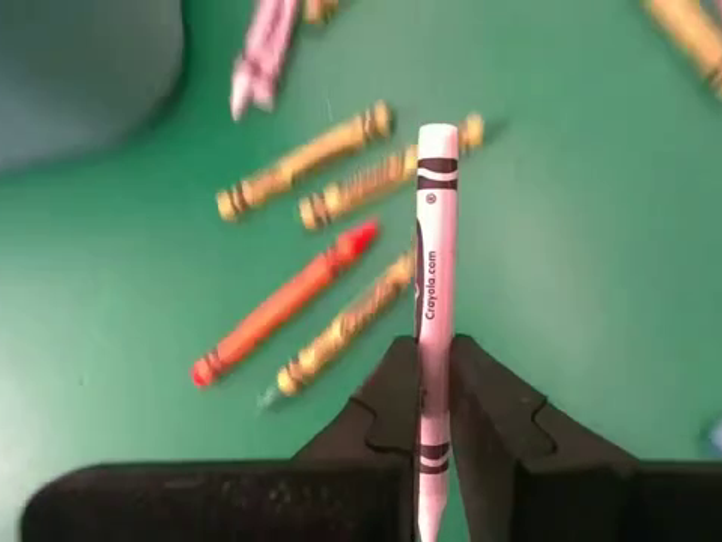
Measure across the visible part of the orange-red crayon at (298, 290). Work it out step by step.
True size ≈ 9.5 cm
Edge pixels: (195, 380), (377, 223)
Apparent size = √((377 − 195)² + (380 − 223)²) = 240 px
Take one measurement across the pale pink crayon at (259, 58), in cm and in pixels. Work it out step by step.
True size ≈ 1.8 cm
Edge pixels: (242, 54), (282, 64)
Apparent size = √((282 − 242)² + (64 − 54)²) = 41 px
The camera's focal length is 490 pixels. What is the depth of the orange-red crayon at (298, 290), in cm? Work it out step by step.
Depth = focal length × true size / apparent size = 490 × 9.5 / 240 = 19.4 cm
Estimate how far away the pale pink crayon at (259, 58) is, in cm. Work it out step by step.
Depth = focal length × true size / apparent size = 490 × 1.8 / 41 = 21.5 cm
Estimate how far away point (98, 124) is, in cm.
19.0
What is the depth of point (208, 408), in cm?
19.1
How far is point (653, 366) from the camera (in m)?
0.17
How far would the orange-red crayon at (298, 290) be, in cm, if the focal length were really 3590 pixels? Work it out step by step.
Depth = focal length × true size / apparent size = 3590 × 9.5 / 240 = 142.1 cm
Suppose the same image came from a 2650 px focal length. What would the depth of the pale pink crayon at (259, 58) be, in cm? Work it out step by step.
Depth = focal length × true size / apparent size = 2650 × 1.8 / 41 = 116.3 cm
